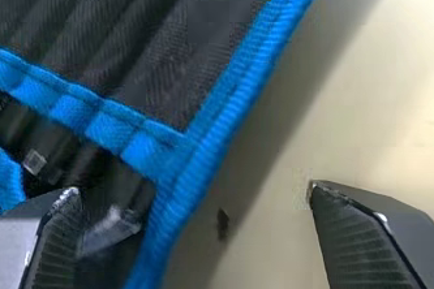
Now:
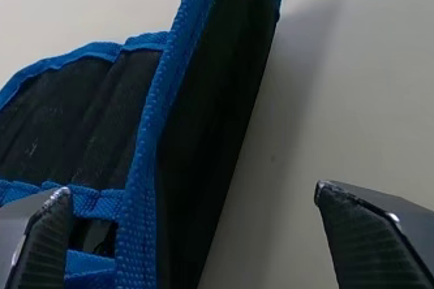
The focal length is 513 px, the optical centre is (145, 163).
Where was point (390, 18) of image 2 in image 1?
out of view
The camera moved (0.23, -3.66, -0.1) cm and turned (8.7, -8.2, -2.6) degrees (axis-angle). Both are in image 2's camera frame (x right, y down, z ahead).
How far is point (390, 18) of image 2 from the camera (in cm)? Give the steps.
Match in image 1: out of view, so can't triangulate
Depth ≈ 14.7 cm
